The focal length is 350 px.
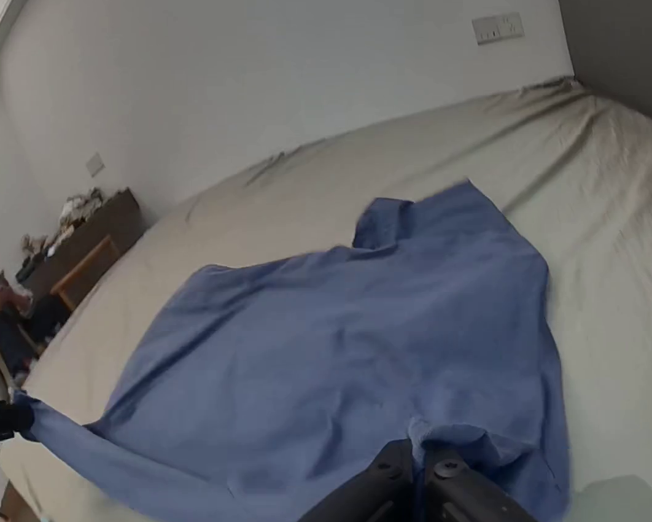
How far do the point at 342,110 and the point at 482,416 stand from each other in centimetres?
133.6

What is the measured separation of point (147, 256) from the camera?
1.23 m

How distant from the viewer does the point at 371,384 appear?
0.951 feet

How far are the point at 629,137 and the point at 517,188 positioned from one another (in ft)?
1.02

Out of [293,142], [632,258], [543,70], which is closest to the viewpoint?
[632,258]

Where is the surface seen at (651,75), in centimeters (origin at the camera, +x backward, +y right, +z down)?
(-43.5, 63.0, -42.5)

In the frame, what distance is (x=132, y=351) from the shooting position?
24.77 inches

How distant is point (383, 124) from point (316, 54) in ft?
1.30

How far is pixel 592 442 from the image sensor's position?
0.17m

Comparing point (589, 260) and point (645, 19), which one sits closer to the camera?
point (589, 260)

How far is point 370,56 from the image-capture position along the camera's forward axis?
1182 mm

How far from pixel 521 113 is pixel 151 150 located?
67.77 inches

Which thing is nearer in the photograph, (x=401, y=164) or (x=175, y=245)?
(x=401, y=164)

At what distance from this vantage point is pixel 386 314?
13.49 inches

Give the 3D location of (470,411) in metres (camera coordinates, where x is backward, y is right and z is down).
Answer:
(-0.219, 0.100, 0.109)

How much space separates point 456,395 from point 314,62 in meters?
1.36

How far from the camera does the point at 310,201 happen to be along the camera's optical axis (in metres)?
0.83

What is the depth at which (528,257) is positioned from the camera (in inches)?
12.64

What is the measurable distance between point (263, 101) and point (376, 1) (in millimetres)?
605

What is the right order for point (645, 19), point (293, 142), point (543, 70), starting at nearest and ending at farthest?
point (645, 19) < point (543, 70) < point (293, 142)

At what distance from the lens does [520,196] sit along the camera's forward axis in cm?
46.3

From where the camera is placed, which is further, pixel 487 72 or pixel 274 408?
pixel 487 72

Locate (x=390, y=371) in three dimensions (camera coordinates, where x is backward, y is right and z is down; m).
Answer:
(-0.292, 0.054, 0.097)
